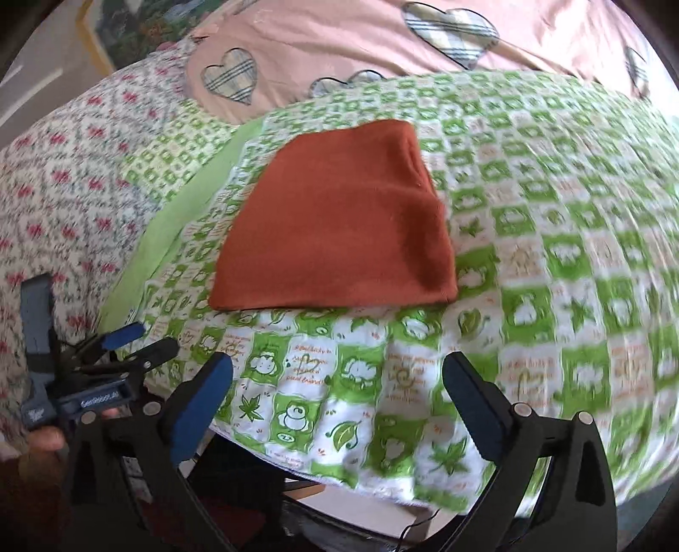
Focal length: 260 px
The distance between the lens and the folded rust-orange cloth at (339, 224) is 22.3 cm.
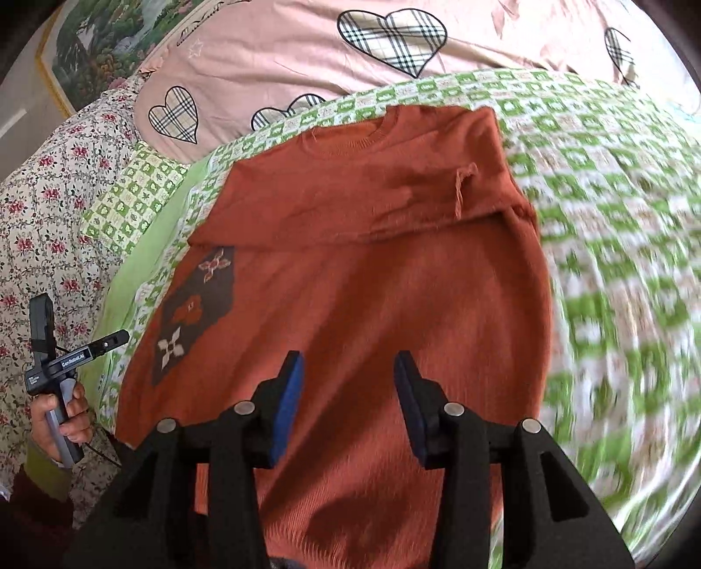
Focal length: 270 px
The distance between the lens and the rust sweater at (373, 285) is 21.9 cm.
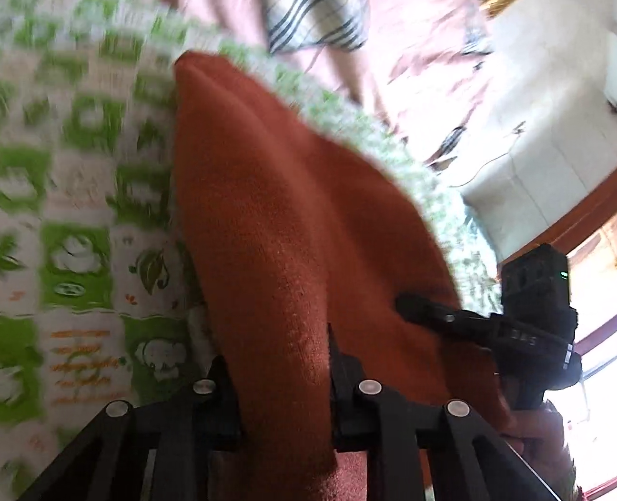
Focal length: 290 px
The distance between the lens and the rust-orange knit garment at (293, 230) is 10.6 cm.
